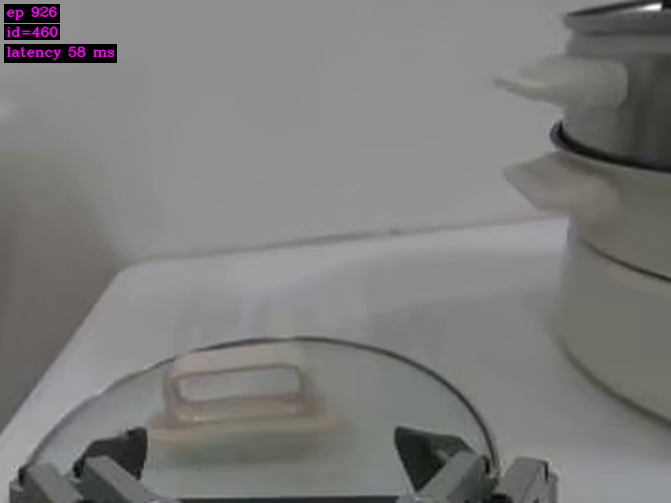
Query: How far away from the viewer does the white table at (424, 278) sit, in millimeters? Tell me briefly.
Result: About 602 mm from the camera.
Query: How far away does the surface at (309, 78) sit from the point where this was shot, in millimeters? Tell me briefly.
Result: 672 mm.
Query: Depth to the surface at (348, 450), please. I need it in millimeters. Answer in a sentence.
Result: I'd say 367 mm.
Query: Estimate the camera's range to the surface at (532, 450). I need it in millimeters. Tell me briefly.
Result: 362 mm or so.
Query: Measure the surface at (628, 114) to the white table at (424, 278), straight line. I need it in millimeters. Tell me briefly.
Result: approx 284 mm
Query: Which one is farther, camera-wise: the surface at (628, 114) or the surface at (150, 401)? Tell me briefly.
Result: Looks like the surface at (150, 401).
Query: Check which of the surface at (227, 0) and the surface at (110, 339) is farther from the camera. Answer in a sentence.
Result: That would be the surface at (227, 0).
